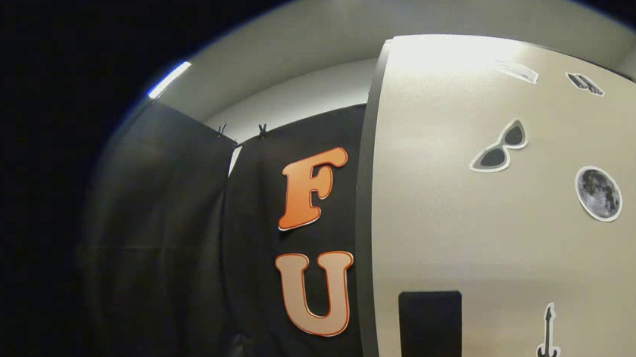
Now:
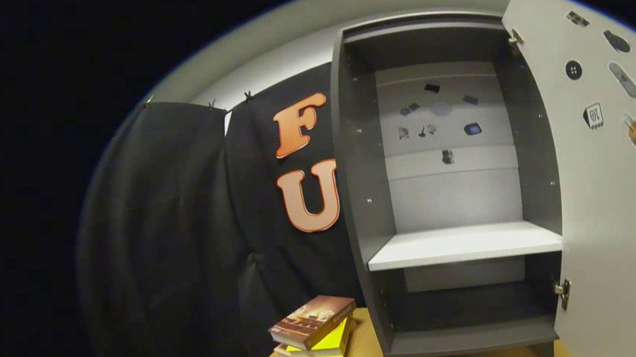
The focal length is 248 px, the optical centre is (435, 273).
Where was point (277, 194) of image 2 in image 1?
[275, 275]
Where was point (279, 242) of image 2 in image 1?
[273, 329]
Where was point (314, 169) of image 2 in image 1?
[322, 259]
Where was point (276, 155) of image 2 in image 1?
[279, 225]
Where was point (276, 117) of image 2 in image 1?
[286, 170]
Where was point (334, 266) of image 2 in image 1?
out of view
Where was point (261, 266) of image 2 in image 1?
[250, 352]
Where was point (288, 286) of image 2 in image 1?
out of view
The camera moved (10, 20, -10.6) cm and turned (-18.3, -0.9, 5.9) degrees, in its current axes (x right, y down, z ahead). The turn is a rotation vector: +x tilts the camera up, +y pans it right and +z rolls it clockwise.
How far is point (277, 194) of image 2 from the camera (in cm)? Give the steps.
In image 1: (275, 275)
Lens distortion: too large to triangulate
Depth by eye ≈ 79.9 cm
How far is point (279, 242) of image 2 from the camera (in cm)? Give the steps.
In image 1: (273, 329)
Lens distortion: too large to triangulate
Depth by eye ≈ 88.1 cm
